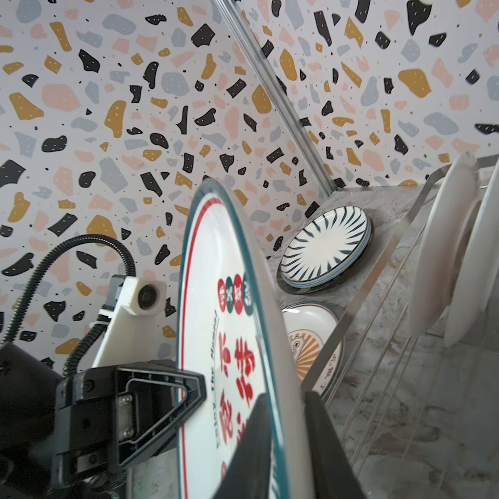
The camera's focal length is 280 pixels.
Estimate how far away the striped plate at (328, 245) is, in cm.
54.4
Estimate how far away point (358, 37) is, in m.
0.509
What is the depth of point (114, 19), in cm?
59.9
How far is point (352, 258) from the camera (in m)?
0.483
